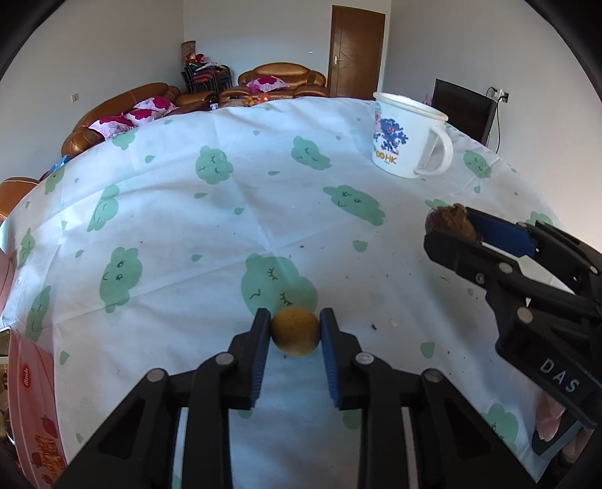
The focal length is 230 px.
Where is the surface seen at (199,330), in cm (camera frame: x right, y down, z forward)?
(-5.7, 4.4, 12.4)

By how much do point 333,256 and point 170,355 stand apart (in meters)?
0.127

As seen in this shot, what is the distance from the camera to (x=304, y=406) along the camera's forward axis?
9.9 centimetres

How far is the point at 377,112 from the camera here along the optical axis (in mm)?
228

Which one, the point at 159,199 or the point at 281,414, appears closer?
the point at 281,414

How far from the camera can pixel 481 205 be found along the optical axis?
0.224 m

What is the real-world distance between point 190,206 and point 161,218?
3.0cm

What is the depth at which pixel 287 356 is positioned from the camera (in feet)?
0.387

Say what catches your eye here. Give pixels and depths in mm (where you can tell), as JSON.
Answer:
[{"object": "pink tin", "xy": [34, 406]}, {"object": "cloth", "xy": [233, 225], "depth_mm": 184}, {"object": "small tan fruit", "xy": [295, 336], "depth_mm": 105}]

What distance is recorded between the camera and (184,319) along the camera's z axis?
0.420 feet

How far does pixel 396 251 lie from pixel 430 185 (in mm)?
156

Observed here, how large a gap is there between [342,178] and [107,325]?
260 mm

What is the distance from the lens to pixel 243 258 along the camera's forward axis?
16.2cm

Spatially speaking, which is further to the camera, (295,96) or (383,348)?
(295,96)

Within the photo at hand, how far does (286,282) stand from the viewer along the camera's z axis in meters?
0.150

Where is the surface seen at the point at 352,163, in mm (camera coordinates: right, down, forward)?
(74, -121, 273)

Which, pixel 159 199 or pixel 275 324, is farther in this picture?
pixel 159 199

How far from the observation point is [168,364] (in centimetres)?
10.8
